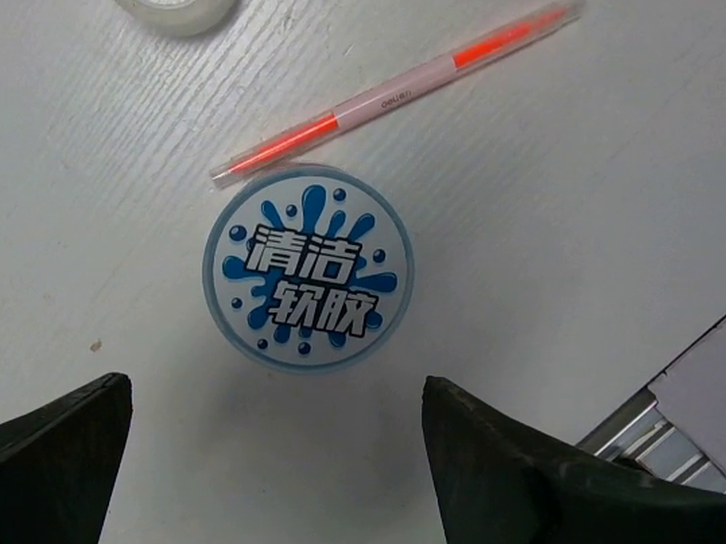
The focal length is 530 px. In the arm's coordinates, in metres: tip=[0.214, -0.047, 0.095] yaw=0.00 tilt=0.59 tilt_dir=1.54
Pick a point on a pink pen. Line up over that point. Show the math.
Pink pen: at (367, 107)
Going straight down, the gripper lands at: (275, 365)
Error right in the picture ≈ 0.035 m
Error up in the picture ≈ 0.082 m
Picture right, in the arm's axes = (cos(yaw), sin(yaw)) = (cos(0.00), sin(0.00)) = (1.000, 0.000)
Picture up, in the arm's axes = (-sin(yaw), cos(yaw)) = (0.000, 1.000)
Move = error right · picture right + error up · picture up = 0.035 · (1.000, 0.000) + 0.082 · (0.000, 1.000) = (0.035, 0.082) m
New position = tip + move = (0.214, -0.047) + (0.035, 0.082) = (0.249, 0.035) m
Length of the move = √(0.035² + 0.082²) = 0.089 m
Already lined up (within 0.02 m)? 0.089 ≥ 0.02, so no
